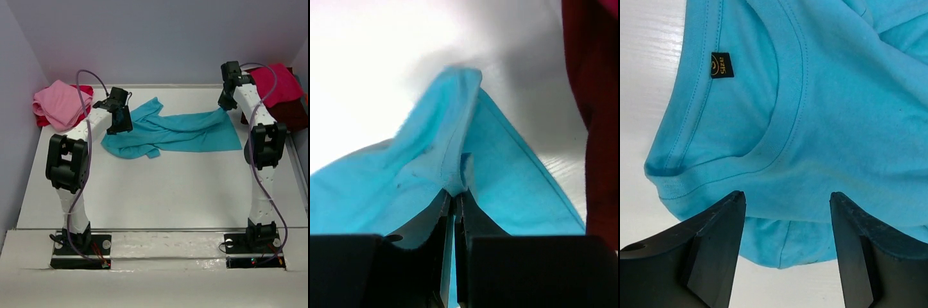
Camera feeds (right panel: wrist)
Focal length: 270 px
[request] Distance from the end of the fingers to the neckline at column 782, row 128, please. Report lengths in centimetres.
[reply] 6.2 centimetres
